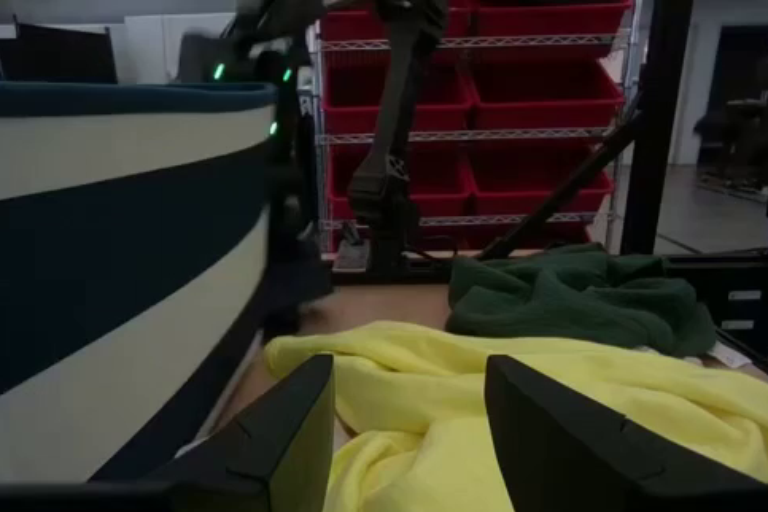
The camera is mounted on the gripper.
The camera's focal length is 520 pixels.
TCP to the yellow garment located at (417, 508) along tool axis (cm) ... 9
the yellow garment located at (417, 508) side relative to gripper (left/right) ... right
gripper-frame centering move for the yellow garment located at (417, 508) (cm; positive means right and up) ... 1, -12
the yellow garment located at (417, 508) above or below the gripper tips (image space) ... below
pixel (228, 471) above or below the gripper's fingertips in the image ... below
